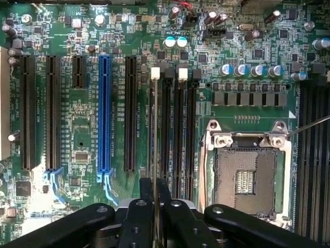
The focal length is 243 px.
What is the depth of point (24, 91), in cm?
18.7
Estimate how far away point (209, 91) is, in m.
0.20
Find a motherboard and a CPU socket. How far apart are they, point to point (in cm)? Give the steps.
Motherboard: pixel (87, 146), depth ~ 19.7 cm
CPU socket: pixel (245, 176), depth ~ 19.8 cm
Offset across the image ~ 13.3 cm
Depth offset = 19.8 - 19.7 = 0.1 cm
Total distance = sqrt(offset across the image**2 + depth offset**2) = sqrt(13.3**2 + 0.1**2) = 13.3 cm
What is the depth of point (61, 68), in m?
0.20
